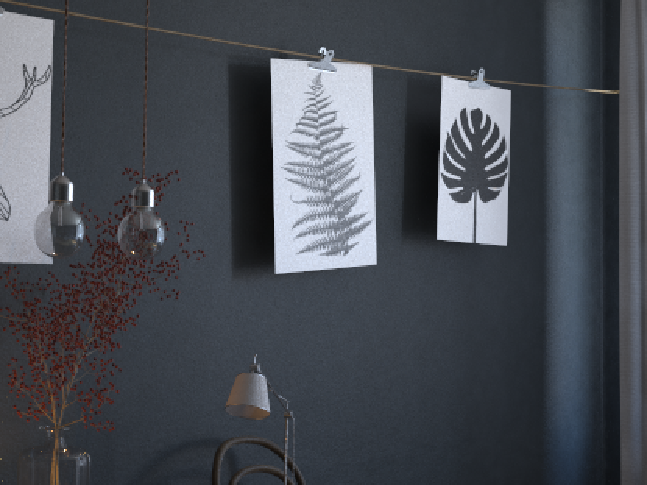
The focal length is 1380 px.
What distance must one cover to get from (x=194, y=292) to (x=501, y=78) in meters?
1.71

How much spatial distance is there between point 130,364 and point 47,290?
356 mm

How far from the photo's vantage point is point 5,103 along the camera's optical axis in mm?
3508

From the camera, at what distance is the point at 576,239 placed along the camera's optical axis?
557cm

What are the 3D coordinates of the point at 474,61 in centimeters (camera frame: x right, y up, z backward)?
(56, 67, -509)

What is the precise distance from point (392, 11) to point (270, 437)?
1.52 meters

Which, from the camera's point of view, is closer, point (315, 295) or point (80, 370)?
point (80, 370)

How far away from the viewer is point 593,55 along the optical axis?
5.67 metres

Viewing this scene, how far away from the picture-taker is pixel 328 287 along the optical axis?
14.8 feet

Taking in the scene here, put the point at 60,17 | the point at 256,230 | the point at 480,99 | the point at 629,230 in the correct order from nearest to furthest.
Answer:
the point at 60,17 < the point at 256,230 < the point at 480,99 < the point at 629,230

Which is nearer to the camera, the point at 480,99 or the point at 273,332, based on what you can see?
the point at 273,332

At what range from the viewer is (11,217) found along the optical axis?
11.5 feet

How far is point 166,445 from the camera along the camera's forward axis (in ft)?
13.2

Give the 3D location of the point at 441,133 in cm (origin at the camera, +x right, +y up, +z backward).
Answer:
(41, 38, -478)

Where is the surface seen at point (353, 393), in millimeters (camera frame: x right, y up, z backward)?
(96, -497, -4601)

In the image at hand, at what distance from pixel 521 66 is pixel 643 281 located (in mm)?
948

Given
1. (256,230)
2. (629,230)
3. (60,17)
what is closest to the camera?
(60,17)

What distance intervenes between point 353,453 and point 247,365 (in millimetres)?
573

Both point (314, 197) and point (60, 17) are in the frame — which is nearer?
point (60, 17)

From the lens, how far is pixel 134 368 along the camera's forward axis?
12.9 ft

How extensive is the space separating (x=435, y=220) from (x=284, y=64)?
3.20 feet

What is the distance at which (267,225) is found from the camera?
14.2 ft

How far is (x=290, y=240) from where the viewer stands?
4261 mm
